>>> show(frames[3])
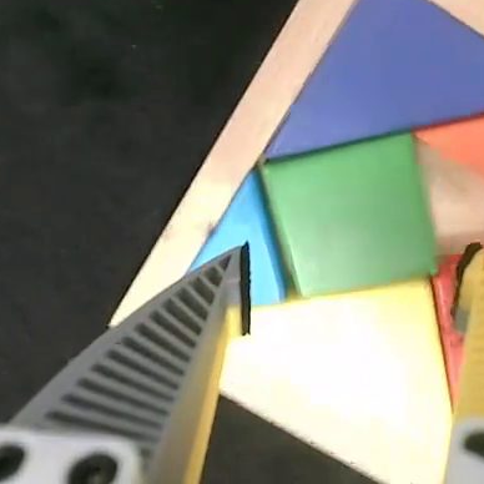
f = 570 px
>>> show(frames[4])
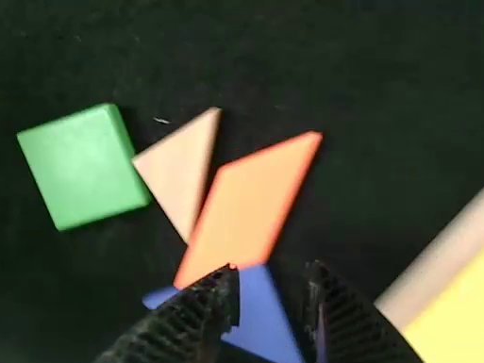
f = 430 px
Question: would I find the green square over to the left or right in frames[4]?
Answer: Left

